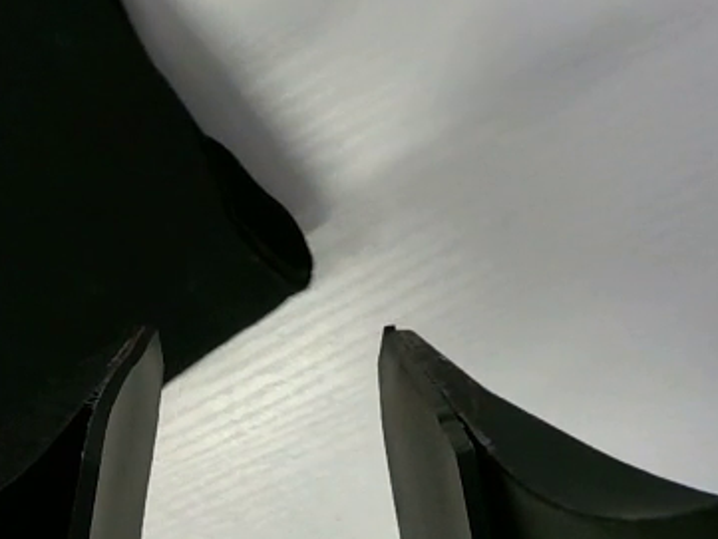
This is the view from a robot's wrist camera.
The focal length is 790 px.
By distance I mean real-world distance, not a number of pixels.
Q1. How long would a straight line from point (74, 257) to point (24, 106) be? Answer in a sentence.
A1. My estimate is 4.2 cm.

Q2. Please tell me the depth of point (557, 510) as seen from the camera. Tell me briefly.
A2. Maybe 6.5 cm.

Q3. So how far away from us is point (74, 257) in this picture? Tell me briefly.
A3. About 20.2 cm.

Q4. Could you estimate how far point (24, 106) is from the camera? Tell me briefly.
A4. 18.6 cm, roughly.

